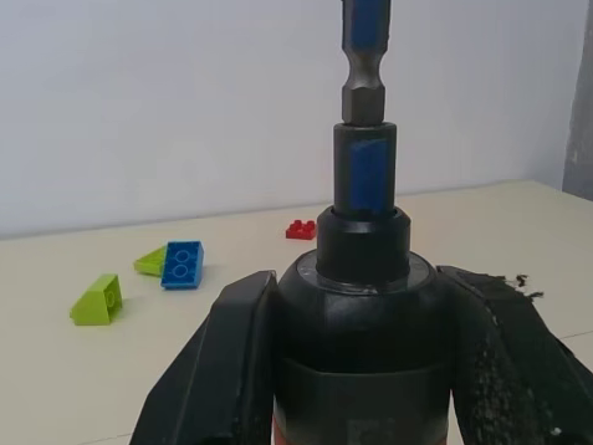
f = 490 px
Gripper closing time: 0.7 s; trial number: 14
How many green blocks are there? Two green blocks.
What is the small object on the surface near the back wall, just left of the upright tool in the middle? It is a red toy building brick.
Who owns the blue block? I can't tell from the photo who owns the blue block.
Which is closer to the camera if you compare the point at <571, 30> and the point at <504, 418>? the point at <504, 418>
Please tell me the depth of the electric screwdriver @ <363, 349> as seen from the camera. A rough figure will do. 8 cm
Looking at this photo, what's the depth of the point at <192, 219>? A rough figure will do. 64 cm
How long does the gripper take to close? The gripper takes 0.7 s to close.
